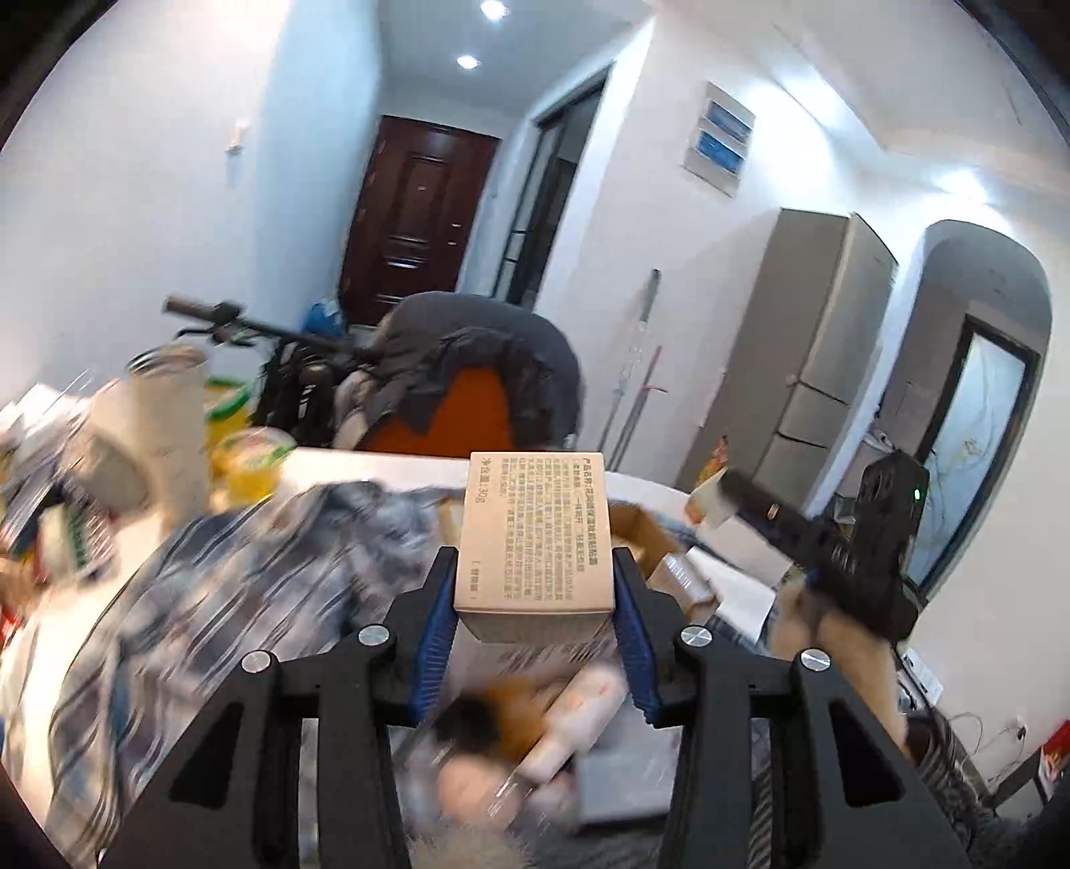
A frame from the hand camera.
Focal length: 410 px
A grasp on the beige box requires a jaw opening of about 0.042 metres.
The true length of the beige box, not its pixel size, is 0.063 metres.
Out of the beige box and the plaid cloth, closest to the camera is the beige box.
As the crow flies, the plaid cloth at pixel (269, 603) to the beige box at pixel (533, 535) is 0.277 metres.
